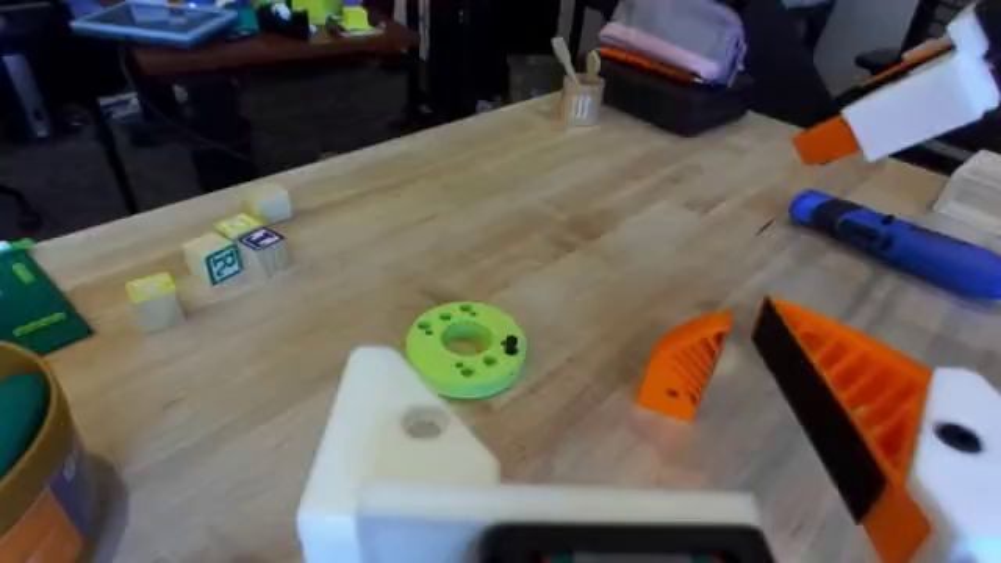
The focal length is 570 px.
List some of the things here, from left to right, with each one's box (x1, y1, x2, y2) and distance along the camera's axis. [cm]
- brown round container: [0, 342, 94, 563], 24.5 cm
- dark green box: [0, 250, 92, 355], 42.3 cm
- wooden letter block: [127, 272, 185, 333], 41.4 cm
- wooden letter block: [183, 233, 242, 286], 46.6 cm
- wooden letter block: [214, 213, 263, 241], 49.4 cm
- wooden letter block: [238, 227, 289, 278], 47.2 cm
- wooden letter block: [246, 185, 294, 225], 54.4 cm
- lime green disc: [405, 302, 527, 399], 42.8 cm
- small wooden cup: [560, 74, 605, 127], 77.2 cm
- black pouch: [601, 59, 746, 136], 78.3 cm
- orange plastic wedge: [638, 313, 732, 421], 37.2 cm
- orange plastic wedge: [793, 116, 860, 164], 32.4 cm

